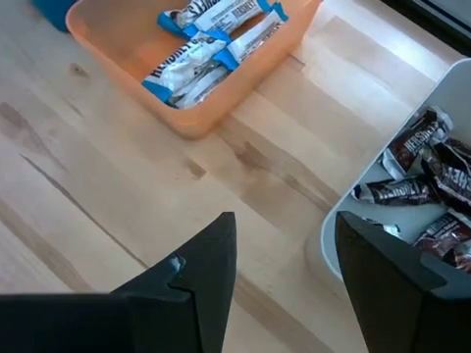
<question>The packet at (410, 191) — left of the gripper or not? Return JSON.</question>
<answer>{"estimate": false}</answer>
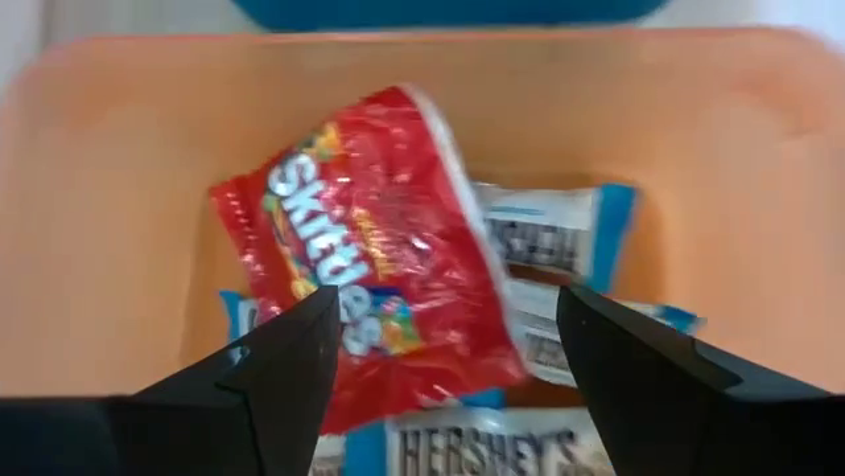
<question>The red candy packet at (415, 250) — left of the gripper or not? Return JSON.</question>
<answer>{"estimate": true}</answer>
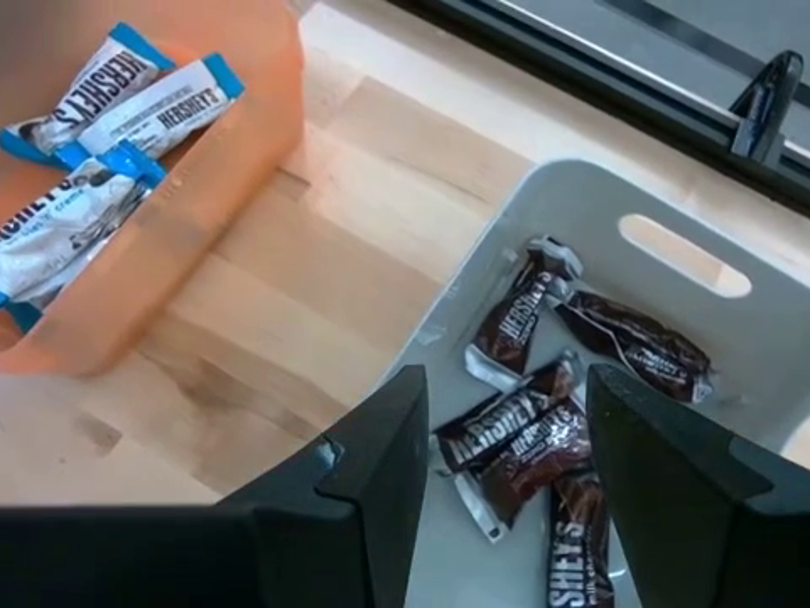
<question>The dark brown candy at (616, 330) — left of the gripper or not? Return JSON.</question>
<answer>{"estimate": false}</answer>
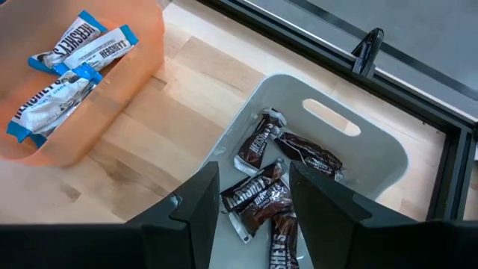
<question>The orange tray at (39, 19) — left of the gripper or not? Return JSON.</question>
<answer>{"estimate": true}</answer>
